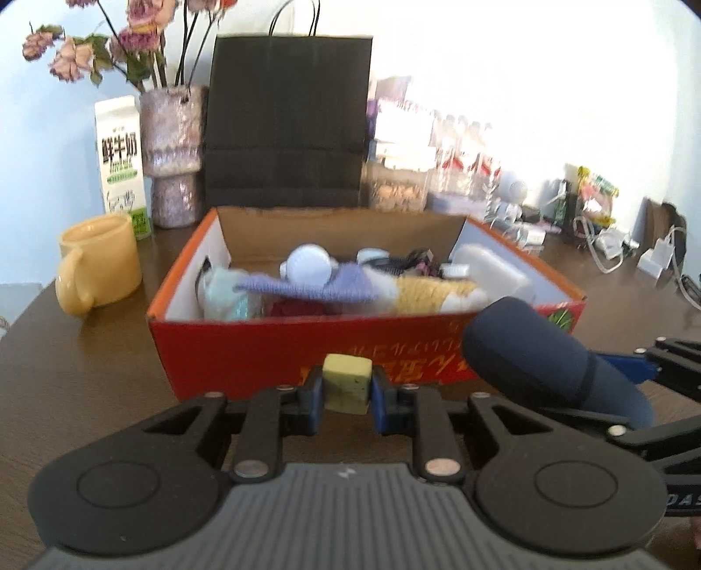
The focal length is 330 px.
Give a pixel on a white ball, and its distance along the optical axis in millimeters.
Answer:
(309, 263), 288 millimeters

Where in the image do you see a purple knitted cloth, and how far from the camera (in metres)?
(315, 292), 0.217 metres

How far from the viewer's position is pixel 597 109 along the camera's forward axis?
0.610m

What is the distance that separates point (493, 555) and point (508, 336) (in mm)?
132

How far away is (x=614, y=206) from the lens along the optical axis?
2.479 feet

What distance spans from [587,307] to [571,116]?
0.592 m

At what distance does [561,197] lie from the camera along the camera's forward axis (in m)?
0.683

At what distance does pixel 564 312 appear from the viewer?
224 millimetres

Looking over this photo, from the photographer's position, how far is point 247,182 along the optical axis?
492 millimetres

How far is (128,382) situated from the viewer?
20.6 cm

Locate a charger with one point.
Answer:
[655,259]

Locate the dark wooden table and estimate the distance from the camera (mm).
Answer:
[87, 373], 204 mm

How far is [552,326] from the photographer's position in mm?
157

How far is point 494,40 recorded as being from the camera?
508mm

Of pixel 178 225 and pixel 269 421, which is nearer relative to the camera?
pixel 269 421

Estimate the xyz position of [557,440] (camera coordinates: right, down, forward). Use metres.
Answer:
(0.050, 0.035, 0.060)

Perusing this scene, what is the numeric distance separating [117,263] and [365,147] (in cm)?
39.7

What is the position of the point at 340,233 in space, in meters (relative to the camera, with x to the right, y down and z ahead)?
(-0.009, -0.073, 0.398)

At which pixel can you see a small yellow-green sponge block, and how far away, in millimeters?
[347,384], 126 millimeters

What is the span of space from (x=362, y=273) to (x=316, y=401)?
179mm

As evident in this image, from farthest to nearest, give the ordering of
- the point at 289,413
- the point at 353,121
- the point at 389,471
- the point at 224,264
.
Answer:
the point at 353,121
the point at 224,264
the point at 289,413
the point at 389,471

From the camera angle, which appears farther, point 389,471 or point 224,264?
point 224,264
